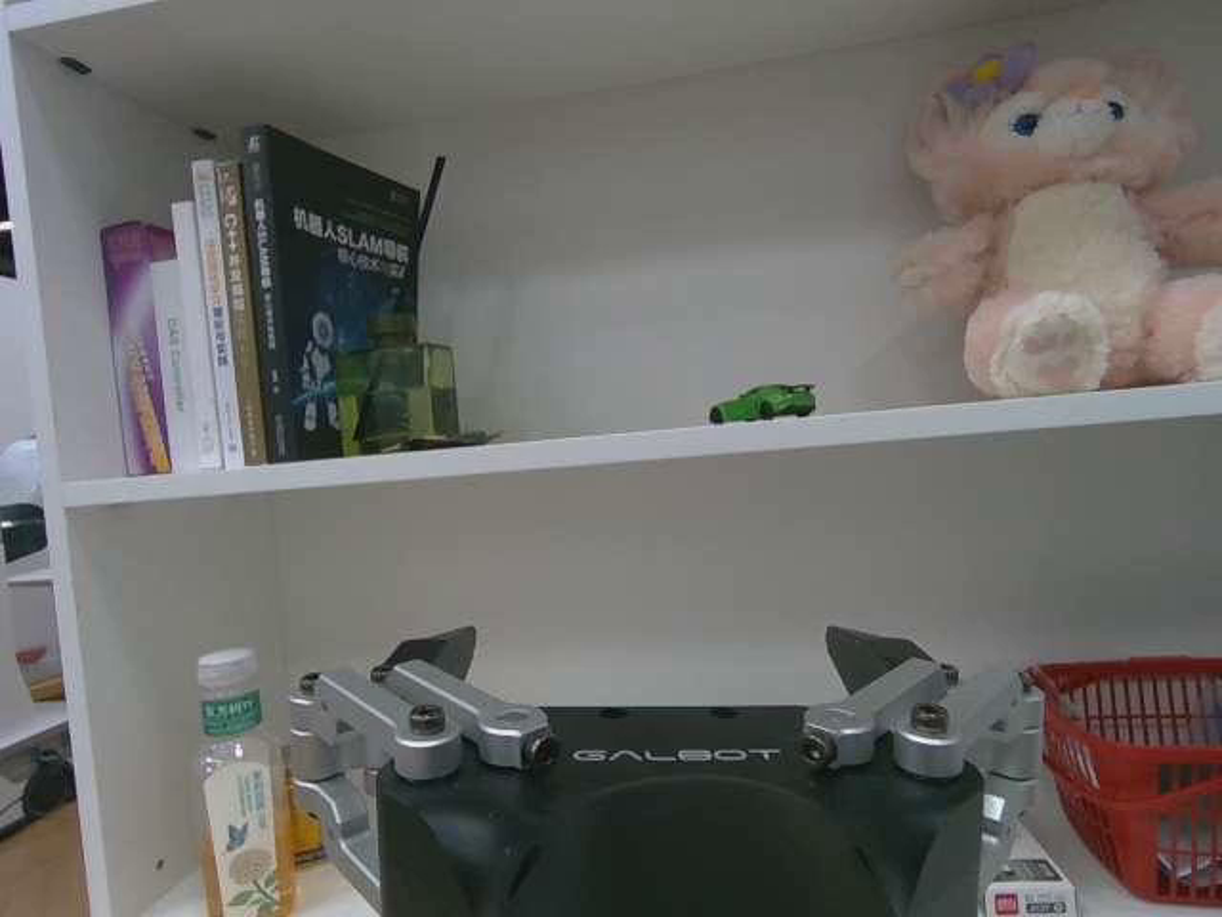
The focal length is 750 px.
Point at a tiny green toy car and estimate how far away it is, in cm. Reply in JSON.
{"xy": [764, 405], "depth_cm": 50.1}
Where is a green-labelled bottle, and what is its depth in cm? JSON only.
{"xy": [239, 784], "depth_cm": 55.0}
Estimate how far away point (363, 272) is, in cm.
66.9
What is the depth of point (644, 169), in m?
0.695
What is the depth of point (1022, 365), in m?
0.448
